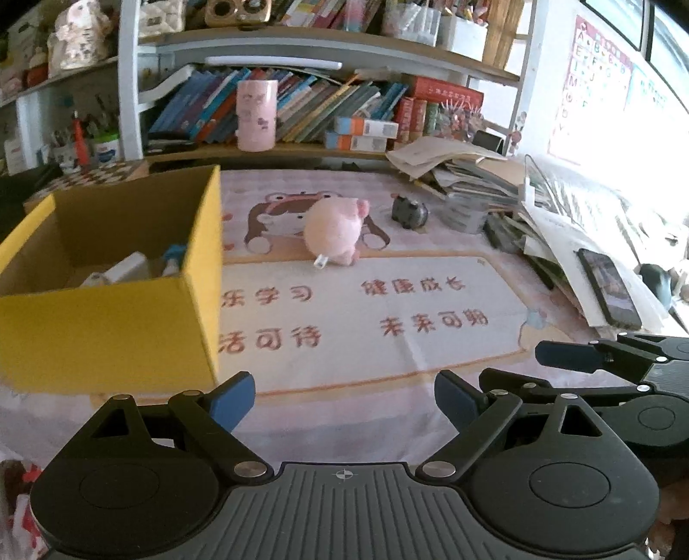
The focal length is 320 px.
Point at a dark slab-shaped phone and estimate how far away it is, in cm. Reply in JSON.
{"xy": [609, 290], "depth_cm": 35.9}
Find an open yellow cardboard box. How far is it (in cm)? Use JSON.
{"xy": [108, 328], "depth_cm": 17.1}
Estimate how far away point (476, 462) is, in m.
0.061
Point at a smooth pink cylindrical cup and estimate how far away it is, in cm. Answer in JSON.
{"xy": [256, 115], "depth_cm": 58.3}
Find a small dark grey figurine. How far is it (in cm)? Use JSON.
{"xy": [409, 212], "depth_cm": 49.0}
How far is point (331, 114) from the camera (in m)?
0.687
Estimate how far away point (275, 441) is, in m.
0.226
